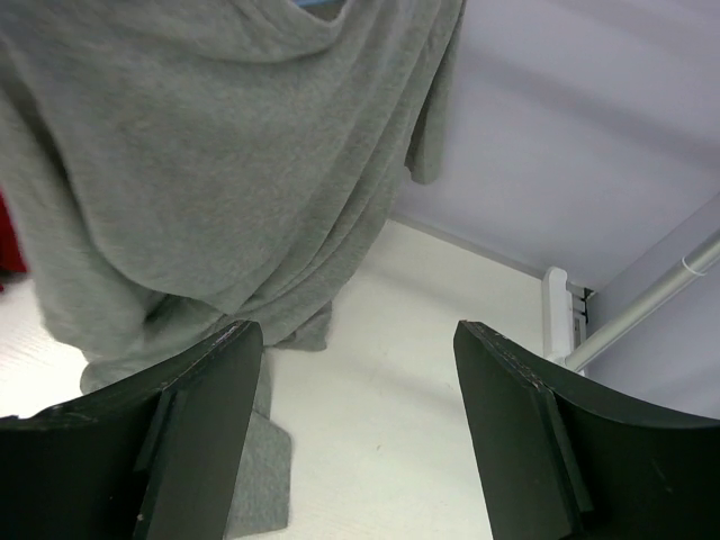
Operator: Based on this photo, what's the distance between the t-shirt @ x=203, y=169 and the point at x=401, y=515? No need to be exact.
Robot: approx 389 mm
Operator: Depth-wise, which is further back, the point at x=491, y=422 or the t-shirt @ x=203, y=169?
Robot: I think the t-shirt @ x=203, y=169.
Operator: Of the two, the point at x=530, y=317 and the point at x=338, y=189, which one is farther back?
Robot: The point at x=530, y=317 lies farther out.
Operator: distance from the point at x=304, y=206 to the point at x=234, y=378? No need to be exact.
Robot: It comes to 346 mm.
Operator: Could you estimate how far the point at x=234, y=378 is from the camera? No need to be exact.
Robot: Depth: 122 mm.
